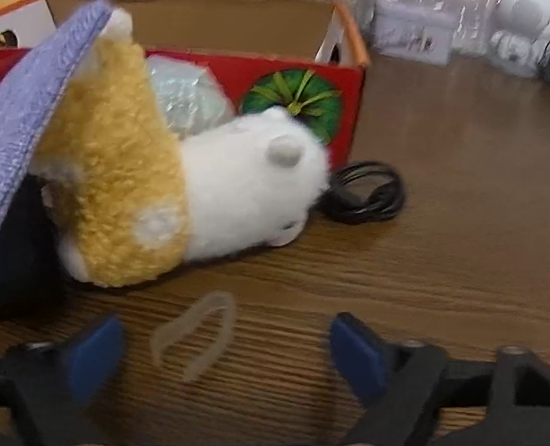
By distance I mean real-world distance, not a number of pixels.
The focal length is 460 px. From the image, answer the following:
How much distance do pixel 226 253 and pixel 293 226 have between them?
3.4 centimetres

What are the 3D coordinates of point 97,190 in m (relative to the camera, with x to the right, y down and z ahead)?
(-0.062, -0.011, 0.153)

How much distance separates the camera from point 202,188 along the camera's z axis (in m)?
0.181

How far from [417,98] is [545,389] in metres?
0.393

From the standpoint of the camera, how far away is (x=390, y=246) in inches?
9.33

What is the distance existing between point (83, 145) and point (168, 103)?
0.240 feet

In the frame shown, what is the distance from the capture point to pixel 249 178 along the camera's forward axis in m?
0.182

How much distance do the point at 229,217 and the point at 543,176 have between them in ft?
0.901

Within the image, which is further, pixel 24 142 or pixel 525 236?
pixel 525 236

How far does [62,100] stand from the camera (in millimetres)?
135

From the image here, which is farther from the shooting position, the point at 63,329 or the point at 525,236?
the point at 525,236

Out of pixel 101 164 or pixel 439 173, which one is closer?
pixel 101 164

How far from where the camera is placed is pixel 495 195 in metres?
0.292

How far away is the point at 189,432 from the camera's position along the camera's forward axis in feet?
0.469

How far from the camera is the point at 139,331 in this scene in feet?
0.572

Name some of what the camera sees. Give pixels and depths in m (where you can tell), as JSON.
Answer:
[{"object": "tan rubber band", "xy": [226, 327]}, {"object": "plush toy", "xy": [164, 191], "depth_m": 0.169}, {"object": "coiled black cable", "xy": [370, 191]}]

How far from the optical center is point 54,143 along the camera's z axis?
13.9 cm

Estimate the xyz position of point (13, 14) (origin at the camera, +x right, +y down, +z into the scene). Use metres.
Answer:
(-0.258, -0.211, 0.377)
